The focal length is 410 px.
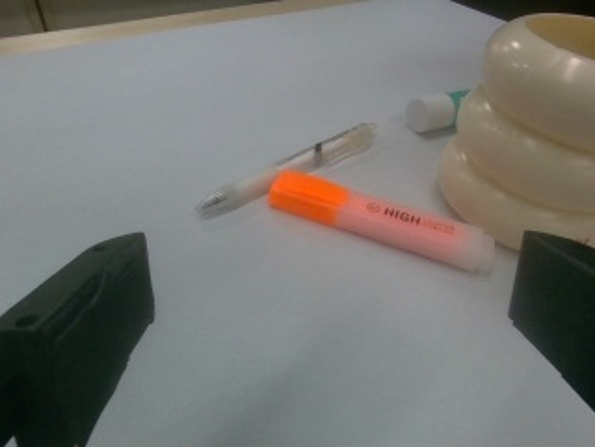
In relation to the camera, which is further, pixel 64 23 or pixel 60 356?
pixel 64 23

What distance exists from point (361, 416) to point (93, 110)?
0.861ft

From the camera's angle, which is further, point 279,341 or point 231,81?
point 231,81

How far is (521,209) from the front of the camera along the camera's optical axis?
7.99 inches

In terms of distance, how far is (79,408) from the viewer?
0.211 ft

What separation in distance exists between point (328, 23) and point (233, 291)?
0.384 meters

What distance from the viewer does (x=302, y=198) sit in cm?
22.0

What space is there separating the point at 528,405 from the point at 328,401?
82 millimetres

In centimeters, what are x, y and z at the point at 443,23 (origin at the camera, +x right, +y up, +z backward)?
(18.3, 25.2, -50.7)

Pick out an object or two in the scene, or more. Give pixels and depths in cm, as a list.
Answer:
- cream ribbed ceramic pot [568, 120]: 17.0 cm
- pale pink barrel [382, 222]: 21.2 cm

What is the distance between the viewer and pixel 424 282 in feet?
0.666

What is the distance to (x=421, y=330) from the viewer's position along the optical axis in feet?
0.600

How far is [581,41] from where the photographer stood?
0.222 meters

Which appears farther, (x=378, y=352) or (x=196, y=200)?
(x=196, y=200)

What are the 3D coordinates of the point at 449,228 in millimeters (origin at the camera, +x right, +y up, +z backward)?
(78, -2, -208)

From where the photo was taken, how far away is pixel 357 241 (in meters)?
0.218

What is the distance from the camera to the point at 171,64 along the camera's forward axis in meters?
0.347

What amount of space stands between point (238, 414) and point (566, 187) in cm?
17.2
